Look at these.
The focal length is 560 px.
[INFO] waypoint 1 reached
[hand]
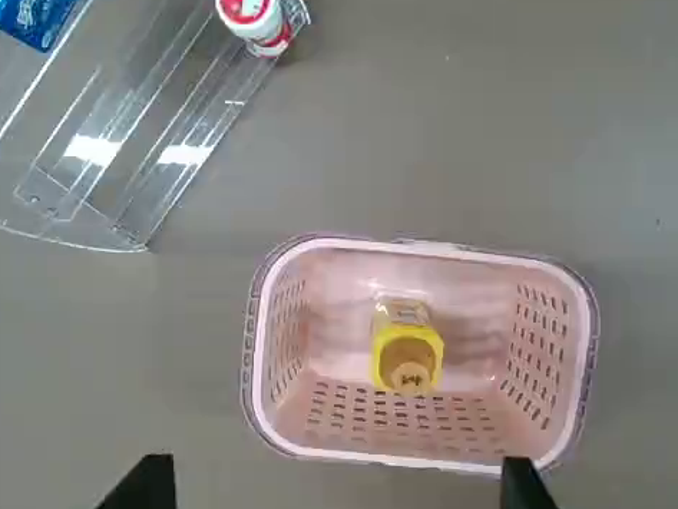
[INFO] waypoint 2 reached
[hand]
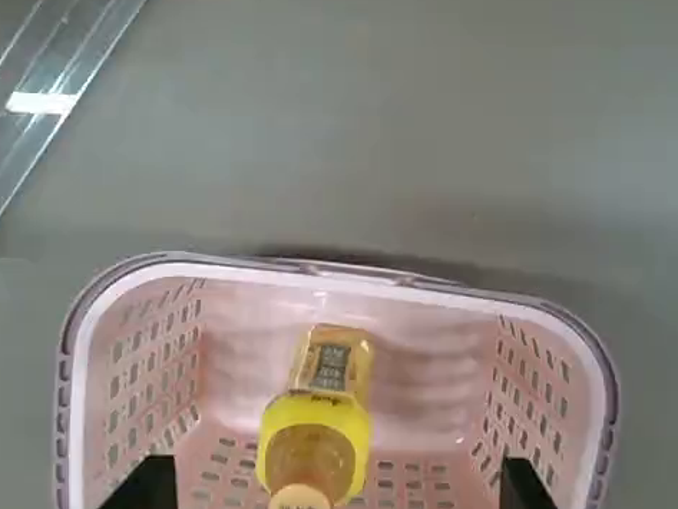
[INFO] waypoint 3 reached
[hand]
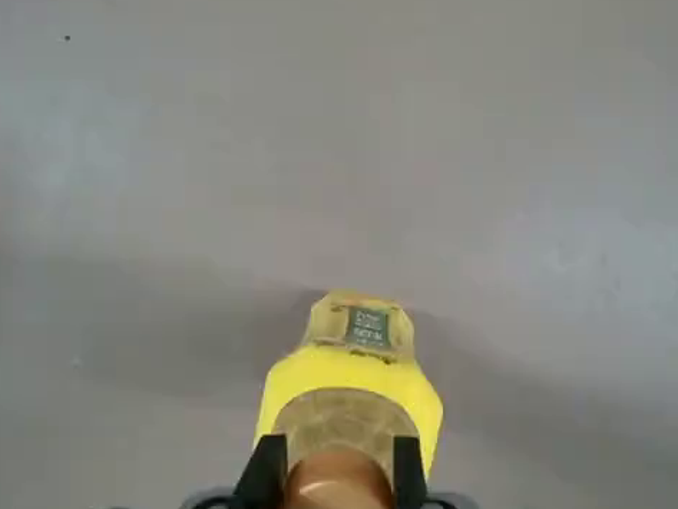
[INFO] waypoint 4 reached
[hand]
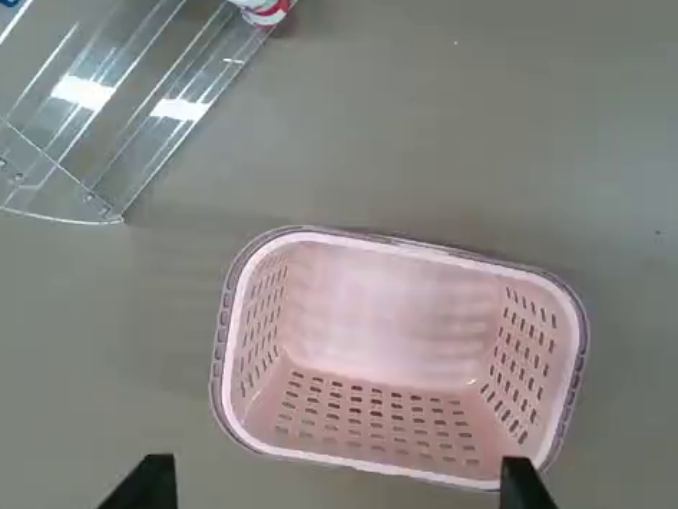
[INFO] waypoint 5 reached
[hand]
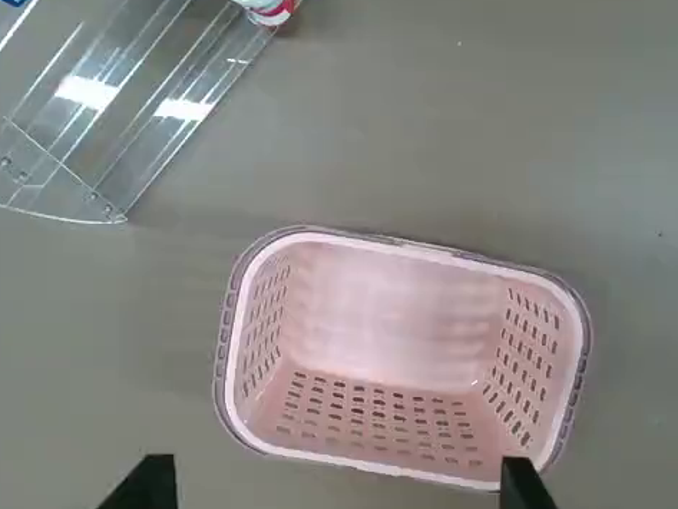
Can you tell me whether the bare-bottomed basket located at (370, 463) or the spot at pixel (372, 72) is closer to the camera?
the bare-bottomed basket located at (370, 463)
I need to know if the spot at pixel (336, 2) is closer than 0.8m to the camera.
yes
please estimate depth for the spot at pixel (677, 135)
approx. 0.584m
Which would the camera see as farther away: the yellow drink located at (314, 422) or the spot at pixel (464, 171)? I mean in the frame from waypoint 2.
the spot at pixel (464, 171)
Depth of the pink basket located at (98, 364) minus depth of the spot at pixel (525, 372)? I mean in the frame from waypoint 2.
approx. -0.072m
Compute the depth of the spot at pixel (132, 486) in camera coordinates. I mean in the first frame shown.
approx. 0.120m
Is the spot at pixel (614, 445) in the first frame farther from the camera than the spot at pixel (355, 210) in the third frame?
yes
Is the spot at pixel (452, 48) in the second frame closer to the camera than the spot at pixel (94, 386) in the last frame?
yes
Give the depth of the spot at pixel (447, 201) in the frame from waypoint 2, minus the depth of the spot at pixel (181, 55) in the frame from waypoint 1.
-0.181m
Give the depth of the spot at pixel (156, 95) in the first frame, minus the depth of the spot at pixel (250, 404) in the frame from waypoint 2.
0.161m
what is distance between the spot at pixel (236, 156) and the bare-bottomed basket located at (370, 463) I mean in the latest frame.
approx. 0.342m
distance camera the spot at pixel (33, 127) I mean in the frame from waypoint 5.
approx. 0.605m
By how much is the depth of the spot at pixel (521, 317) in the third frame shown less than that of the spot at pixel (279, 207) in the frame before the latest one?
0.228m
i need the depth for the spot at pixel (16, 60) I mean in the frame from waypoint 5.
approx. 0.596m
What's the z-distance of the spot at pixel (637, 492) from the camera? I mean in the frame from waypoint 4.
approx. 0.640m
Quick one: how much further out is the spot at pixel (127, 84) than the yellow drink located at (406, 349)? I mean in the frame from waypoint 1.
approx. 0.184m
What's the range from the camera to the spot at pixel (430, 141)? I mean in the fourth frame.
approx. 0.595m
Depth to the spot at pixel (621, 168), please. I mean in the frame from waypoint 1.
approx. 0.618m
